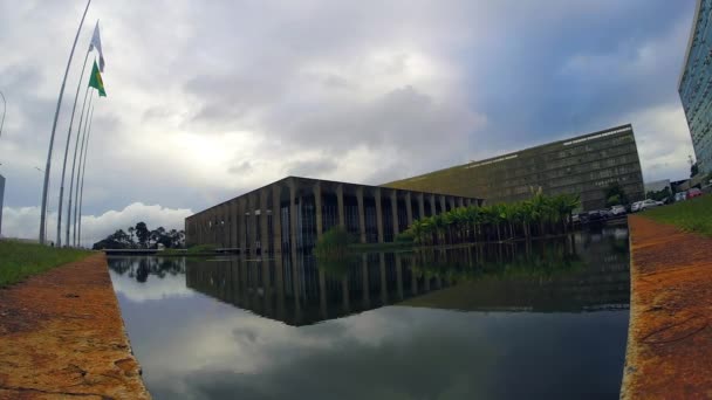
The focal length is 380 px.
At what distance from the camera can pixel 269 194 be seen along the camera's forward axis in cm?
5206

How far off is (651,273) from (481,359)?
14.5 feet

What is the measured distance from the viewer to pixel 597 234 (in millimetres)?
28578

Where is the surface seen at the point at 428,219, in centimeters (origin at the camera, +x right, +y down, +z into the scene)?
(698, 187, 3697)

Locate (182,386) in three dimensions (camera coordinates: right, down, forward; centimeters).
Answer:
(-205, 220, 450)

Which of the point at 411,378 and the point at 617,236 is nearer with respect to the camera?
the point at 411,378

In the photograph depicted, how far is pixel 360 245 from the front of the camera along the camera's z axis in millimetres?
41781

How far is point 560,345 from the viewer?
16.0ft

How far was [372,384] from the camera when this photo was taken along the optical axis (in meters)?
4.16

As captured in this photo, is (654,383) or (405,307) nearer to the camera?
(654,383)

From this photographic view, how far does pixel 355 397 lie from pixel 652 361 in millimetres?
2601

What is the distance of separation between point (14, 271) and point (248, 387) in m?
9.32

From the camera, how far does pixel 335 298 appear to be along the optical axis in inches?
397

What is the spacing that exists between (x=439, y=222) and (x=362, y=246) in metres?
9.27

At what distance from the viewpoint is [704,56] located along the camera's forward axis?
1852 inches

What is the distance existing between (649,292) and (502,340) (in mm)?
2162

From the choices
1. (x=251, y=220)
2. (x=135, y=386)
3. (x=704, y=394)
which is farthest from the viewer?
(x=251, y=220)

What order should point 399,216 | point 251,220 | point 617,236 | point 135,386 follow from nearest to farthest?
point 135,386 → point 617,236 → point 251,220 → point 399,216

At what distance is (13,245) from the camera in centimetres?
1808

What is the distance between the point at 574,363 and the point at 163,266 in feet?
107

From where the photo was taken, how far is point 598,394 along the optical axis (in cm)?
347

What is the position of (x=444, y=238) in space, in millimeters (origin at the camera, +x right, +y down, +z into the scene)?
(8570, 3689, 36969)

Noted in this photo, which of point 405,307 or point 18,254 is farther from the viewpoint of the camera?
point 18,254
